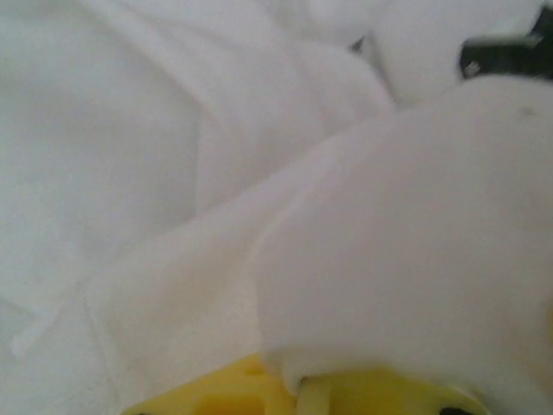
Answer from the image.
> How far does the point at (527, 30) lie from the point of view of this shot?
Approx. 0.128 m.
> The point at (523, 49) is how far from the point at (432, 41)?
Approx. 0.025 m.
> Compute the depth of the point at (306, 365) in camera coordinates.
Approx. 0.072 m.
